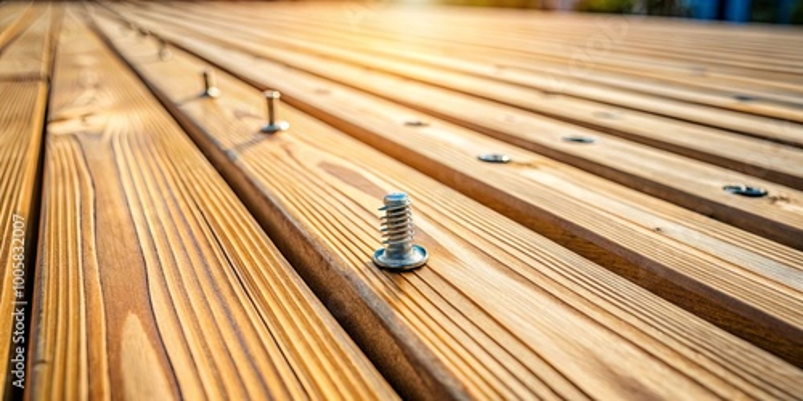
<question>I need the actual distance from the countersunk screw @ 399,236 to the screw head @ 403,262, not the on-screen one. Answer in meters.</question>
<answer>0.010 m</answer>
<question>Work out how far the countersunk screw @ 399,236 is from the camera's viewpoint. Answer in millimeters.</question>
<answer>272 mm</answer>
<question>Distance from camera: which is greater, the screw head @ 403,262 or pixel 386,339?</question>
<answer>the screw head @ 403,262</answer>
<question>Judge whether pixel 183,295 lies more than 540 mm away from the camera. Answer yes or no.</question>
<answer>no</answer>
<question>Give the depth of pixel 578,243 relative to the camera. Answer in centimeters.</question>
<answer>31.7 cm</answer>
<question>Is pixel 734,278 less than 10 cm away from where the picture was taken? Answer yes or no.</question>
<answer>no</answer>
